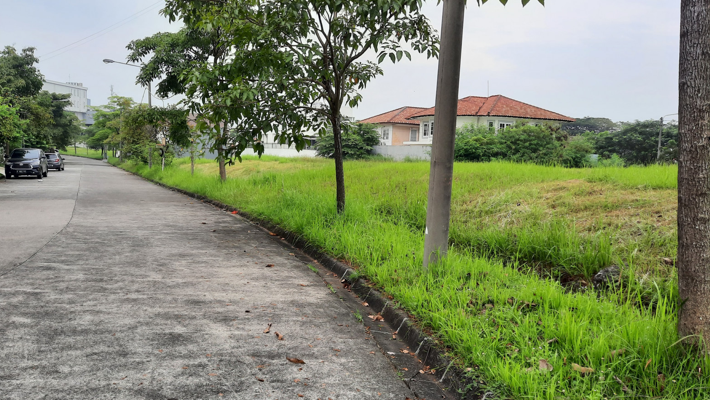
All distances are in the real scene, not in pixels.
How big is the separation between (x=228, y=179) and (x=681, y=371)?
18231 mm

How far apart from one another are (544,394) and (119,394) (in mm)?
2646

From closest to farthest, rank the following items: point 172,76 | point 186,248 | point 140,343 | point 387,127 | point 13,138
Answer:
point 140,343 < point 186,248 < point 172,76 < point 13,138 < point 387,127

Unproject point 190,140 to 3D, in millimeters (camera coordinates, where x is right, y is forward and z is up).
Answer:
(-6550, 21036, 2352)

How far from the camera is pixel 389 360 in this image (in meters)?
4.22

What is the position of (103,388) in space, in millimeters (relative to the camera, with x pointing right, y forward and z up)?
(-1637, 3435, -1226)

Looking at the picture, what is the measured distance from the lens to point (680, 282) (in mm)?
3511

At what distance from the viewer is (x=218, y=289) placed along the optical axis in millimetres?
6099

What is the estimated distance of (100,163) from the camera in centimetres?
6725

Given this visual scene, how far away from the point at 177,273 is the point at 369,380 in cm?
385

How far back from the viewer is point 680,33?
3.37 metres

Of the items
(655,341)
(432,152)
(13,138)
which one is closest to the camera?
(655,341)

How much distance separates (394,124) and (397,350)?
167ft

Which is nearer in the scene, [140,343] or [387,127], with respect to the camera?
[140,343]

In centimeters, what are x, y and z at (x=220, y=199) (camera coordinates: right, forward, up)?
(-410, 1618, 2)

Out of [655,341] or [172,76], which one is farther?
[172,76]

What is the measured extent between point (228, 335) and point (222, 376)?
85 centimetres

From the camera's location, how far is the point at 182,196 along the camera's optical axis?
19.9m

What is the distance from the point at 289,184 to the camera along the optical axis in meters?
15.3

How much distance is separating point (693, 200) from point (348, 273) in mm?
4107

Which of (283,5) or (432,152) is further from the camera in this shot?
(283,5)

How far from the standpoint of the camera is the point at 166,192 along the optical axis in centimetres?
2169

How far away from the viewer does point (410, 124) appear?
5447 cm
